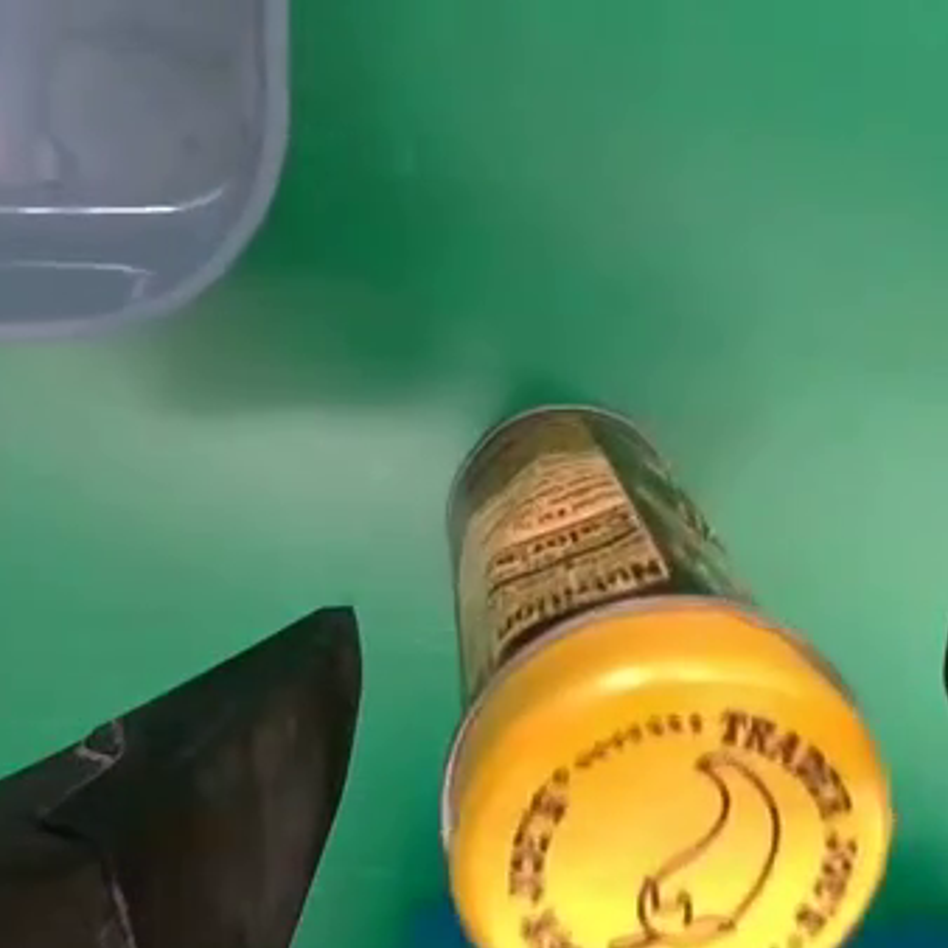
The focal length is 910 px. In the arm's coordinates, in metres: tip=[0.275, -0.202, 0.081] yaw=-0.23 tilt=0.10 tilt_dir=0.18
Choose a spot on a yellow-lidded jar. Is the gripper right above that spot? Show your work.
Yellow-lidded jar: pixel (666, 803)
Spot straight below the gripper: (679, 655)
Offset right in the image ≈ -0.005 m
Offset up in the image ≈ -0.006 m
Image right, in the arm's axes = (cos(yaw), sin(yaw)) = (cos(-0.23), sin(-0.23)) = (0.974, -0.228)
Image up, in the arm's axes = (-sin(yaw), cos(yaw)) = (0.228, 0.974)
Move = offset right × image right + offset up × image up = -0.005 × (0.974, -0.228) + (-0.006) × (0.228, 0.974) = (-0.006, -0.005) m
Goal = tip + move = (0.275, -0.202) + (-0.006, -0.005) = (0.269, -0.207) m
Distance to move = √((-0.006)² + (-0.005)²) = 0.008 m
Lined up (within 0.02 m)? 0.008 < 0.02, so yes
